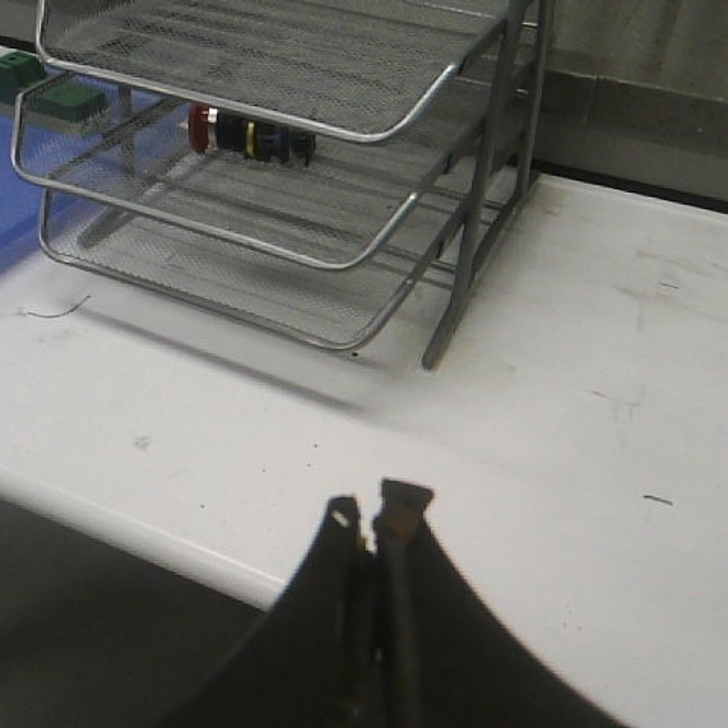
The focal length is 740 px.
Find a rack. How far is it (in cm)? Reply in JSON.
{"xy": [407, 87], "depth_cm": 41.4}
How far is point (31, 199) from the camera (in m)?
0.605
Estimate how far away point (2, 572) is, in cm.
116.8
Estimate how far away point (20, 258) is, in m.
0.550
